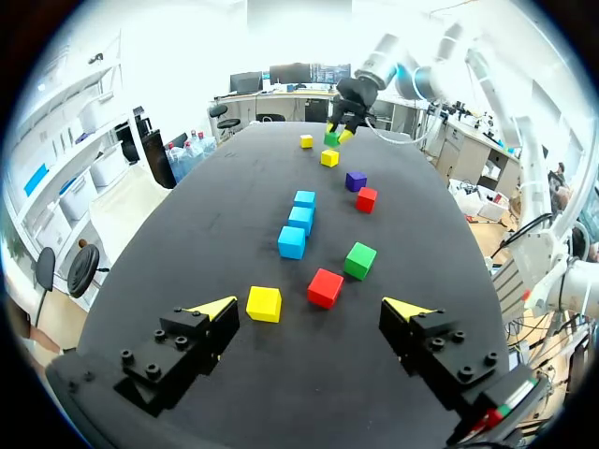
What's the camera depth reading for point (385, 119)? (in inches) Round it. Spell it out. ninety inches
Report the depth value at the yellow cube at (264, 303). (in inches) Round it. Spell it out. seven inches
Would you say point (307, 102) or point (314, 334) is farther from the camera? point (307, 102)
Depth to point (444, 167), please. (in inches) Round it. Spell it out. sixty-seven inches
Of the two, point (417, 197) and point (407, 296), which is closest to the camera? point (407, 296)
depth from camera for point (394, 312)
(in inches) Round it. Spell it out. three inches
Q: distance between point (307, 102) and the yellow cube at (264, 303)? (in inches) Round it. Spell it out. one hundred six inches
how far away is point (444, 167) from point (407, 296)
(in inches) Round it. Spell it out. eighty-four inches
